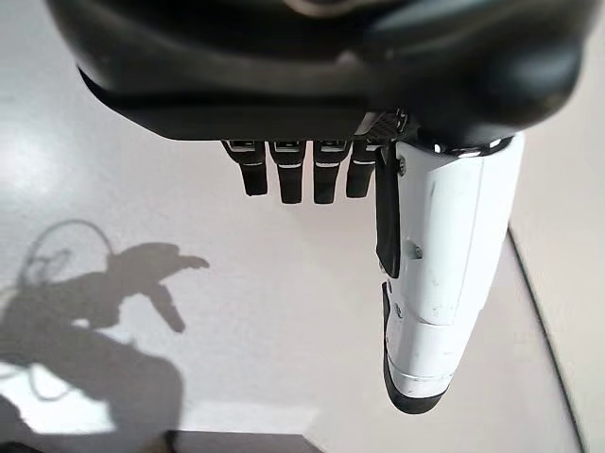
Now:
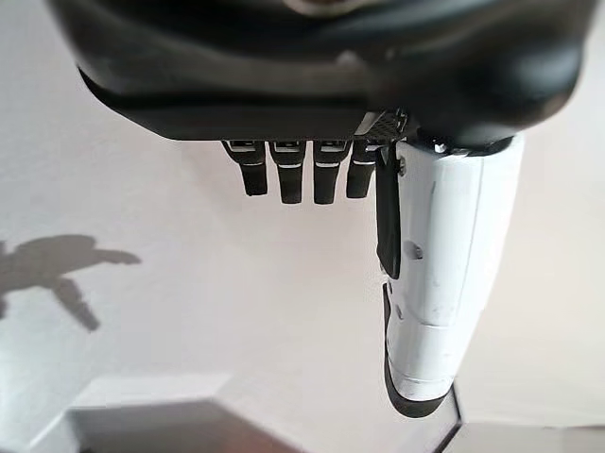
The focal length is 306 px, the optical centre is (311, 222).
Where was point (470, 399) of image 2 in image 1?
out of view
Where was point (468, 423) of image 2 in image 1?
out of view
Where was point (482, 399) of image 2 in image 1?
out of view
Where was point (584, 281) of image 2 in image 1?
out of view
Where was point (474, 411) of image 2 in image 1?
out of view
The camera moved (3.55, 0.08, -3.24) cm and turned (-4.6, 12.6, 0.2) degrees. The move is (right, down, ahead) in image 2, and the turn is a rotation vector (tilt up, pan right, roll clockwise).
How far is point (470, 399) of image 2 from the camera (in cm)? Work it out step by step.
In image 1: out of view, so can't triangulate
Estimated depth ≈ 162.1 cm
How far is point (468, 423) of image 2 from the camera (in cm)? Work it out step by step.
In image 1: out of view, so can't triangulate
Estimated depth ≈ 165.4 cm
